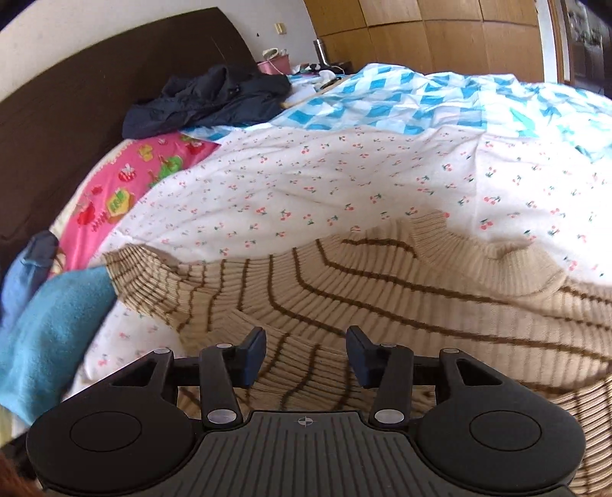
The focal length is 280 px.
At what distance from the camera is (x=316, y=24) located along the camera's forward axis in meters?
1.64

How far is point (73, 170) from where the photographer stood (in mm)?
624

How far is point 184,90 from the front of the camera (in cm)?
69.9

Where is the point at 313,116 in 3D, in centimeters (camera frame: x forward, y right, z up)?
(63.4, 1.6, 36.2)

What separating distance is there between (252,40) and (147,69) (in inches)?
31.97

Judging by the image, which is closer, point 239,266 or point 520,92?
point 239,266

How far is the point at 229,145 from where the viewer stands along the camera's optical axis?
0.63 m

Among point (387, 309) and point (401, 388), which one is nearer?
point (401, 388)

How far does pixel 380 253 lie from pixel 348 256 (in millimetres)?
31

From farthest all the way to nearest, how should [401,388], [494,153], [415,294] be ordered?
[494,153], [415,294], [401,388]

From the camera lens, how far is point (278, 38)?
1.42m

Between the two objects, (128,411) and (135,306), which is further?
(135,306)

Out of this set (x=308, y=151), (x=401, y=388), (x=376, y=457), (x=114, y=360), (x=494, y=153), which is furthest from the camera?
(x=308, y=151)

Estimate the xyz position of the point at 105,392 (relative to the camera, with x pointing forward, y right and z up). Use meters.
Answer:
(0.054, -0.051, -0.033)

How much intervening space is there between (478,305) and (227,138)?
2.203 feet

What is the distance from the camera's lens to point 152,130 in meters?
0.61

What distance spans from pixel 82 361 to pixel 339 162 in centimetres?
46.3

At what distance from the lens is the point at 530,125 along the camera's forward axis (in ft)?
1.16

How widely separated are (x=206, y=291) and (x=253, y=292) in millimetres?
50

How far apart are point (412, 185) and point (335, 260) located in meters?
0.14

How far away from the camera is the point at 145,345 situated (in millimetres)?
250

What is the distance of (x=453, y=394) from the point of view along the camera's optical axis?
6.0 centimetres

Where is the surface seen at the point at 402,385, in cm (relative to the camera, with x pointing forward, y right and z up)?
(6.7, 2.5, -3.2)
